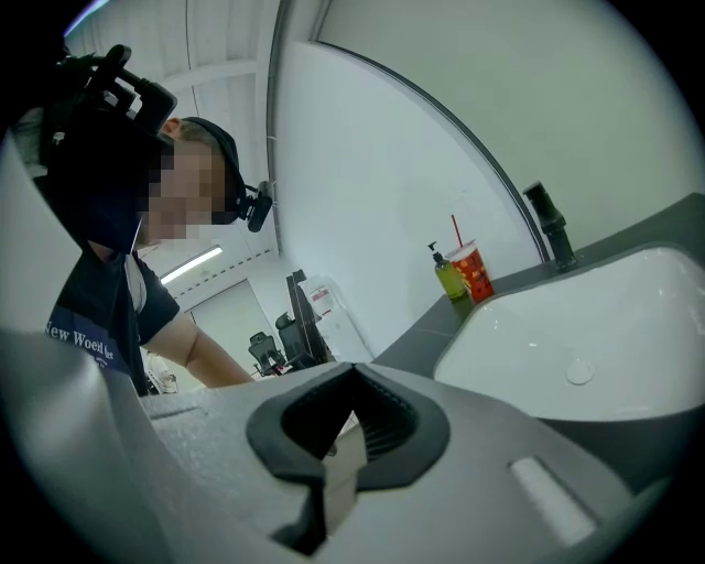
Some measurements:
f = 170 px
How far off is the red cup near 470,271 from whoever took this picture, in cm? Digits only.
35.5

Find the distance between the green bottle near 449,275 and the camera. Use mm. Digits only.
440

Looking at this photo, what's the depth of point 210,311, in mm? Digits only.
3262

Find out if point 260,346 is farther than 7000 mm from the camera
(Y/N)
N

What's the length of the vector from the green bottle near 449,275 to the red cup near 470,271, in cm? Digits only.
8.5

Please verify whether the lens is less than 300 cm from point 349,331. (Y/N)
Y

